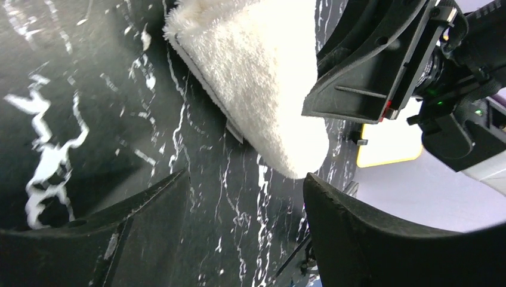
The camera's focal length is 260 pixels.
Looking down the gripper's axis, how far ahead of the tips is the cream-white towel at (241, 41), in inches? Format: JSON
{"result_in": 1.9}

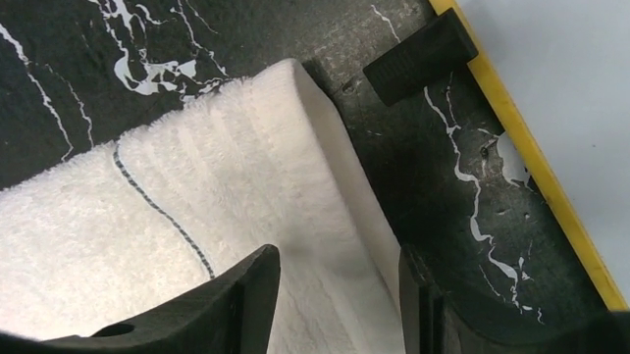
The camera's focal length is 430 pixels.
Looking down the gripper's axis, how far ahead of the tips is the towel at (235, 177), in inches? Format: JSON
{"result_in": 0.6}

